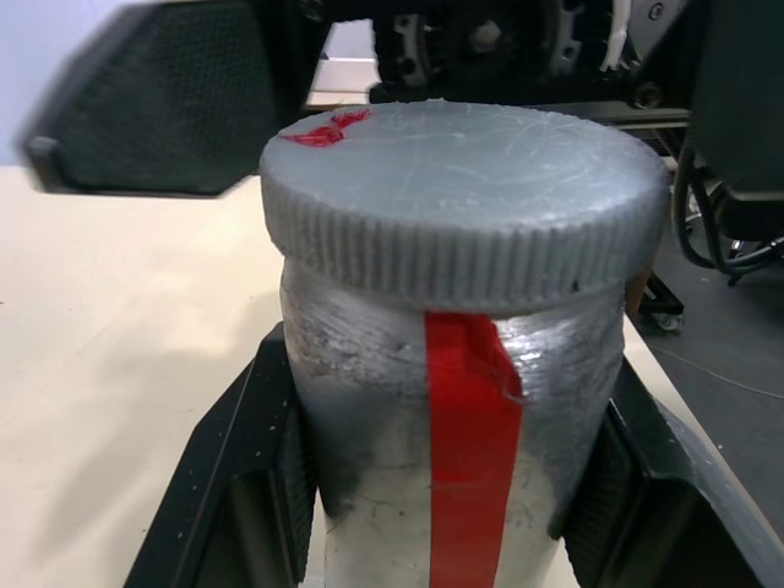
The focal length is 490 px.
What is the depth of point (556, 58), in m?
0.100
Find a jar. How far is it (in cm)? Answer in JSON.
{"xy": [452, 430], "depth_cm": 5.7}
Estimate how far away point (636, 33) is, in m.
0.094
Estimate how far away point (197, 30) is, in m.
0.067
